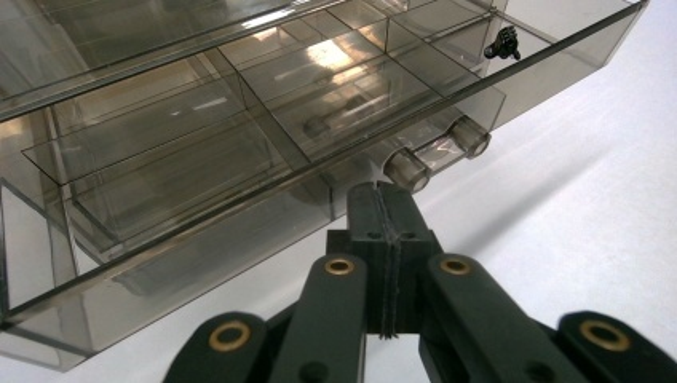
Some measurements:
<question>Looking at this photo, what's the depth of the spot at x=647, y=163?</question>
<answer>about 21.5 cm</answer>
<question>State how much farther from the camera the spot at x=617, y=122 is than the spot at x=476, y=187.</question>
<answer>about 3.3 cm</answer>
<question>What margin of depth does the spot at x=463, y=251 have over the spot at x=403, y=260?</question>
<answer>about 10.4 cm</answer>
